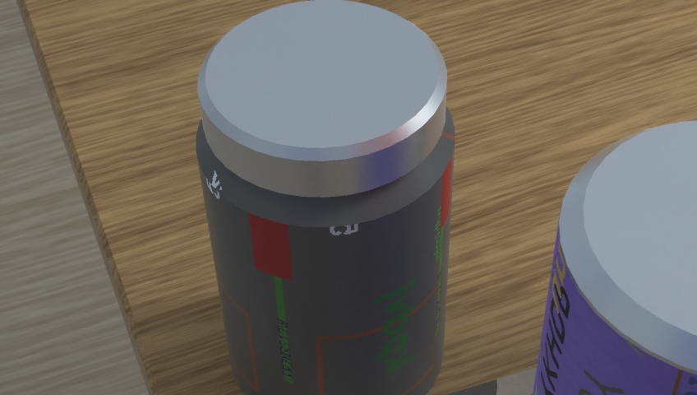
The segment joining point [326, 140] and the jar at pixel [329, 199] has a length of 16 mm.
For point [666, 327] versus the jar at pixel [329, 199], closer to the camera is point [666, 327].
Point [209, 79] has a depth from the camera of 267 mm.
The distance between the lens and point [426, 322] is 304 mm.
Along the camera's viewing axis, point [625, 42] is 449 mm out.
